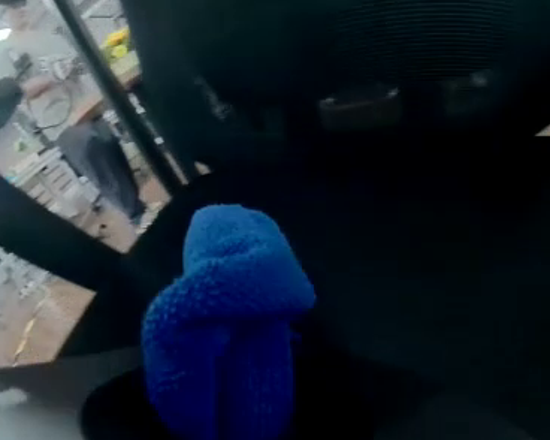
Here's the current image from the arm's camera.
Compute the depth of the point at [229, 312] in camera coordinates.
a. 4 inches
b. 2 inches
b.
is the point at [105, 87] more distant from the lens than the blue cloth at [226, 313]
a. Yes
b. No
a.
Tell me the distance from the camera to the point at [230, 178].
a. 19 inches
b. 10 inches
b.
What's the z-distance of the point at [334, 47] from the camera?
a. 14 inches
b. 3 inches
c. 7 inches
c.
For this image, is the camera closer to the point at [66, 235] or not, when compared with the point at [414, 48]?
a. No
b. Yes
a.
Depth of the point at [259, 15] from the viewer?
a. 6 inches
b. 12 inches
a.
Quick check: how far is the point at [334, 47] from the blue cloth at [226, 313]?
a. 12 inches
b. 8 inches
b.
